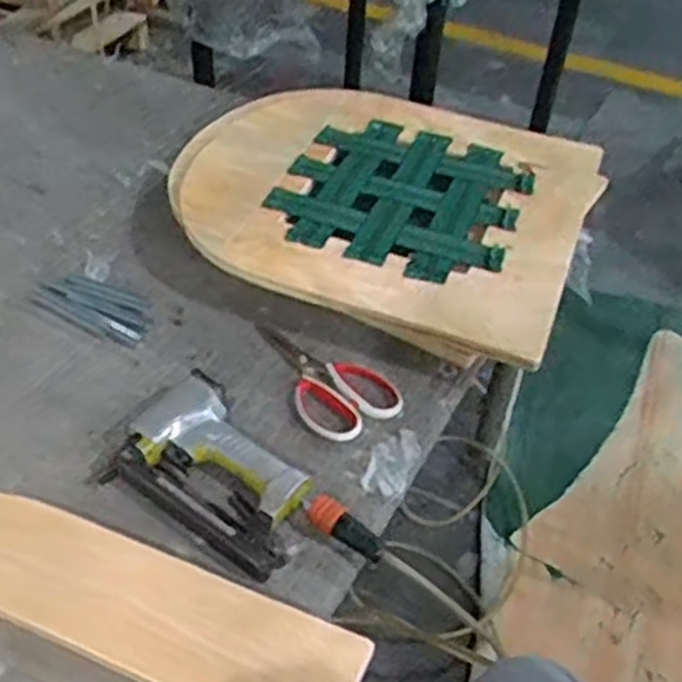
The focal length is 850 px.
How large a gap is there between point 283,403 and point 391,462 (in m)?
0.125

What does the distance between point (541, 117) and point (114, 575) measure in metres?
2.429

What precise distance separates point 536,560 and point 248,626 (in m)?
0.795

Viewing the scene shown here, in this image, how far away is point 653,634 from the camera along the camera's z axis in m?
1.225

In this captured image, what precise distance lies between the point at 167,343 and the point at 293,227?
0.653 ft

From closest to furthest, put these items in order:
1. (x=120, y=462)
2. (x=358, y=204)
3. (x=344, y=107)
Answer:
(x=120, y=462) < (x=358, y=204) < (x=344, y=107)

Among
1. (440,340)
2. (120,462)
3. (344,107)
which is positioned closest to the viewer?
(120,462)

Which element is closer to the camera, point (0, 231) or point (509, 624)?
point (0, 231)

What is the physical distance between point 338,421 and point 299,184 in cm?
32.9

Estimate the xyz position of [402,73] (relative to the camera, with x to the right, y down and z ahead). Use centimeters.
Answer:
(12.2, -53.3, 172.2)

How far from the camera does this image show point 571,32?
2.249 meters

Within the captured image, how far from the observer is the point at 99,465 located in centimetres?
76.2

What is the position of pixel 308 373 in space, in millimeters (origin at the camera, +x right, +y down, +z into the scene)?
(-33, 33, 865)

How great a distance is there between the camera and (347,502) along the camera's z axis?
2.475ft

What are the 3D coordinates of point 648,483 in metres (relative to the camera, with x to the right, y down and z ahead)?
(0.520, 0.241, 1.434)

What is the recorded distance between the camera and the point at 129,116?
1.255m

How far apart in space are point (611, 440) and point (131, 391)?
0.955m

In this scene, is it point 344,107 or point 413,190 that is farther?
point 344,107

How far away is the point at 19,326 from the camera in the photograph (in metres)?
0.893

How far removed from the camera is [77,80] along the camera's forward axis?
1301 mm

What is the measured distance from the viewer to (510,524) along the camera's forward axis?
1.375m

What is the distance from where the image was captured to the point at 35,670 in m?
0.621

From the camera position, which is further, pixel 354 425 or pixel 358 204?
pixel 358 204
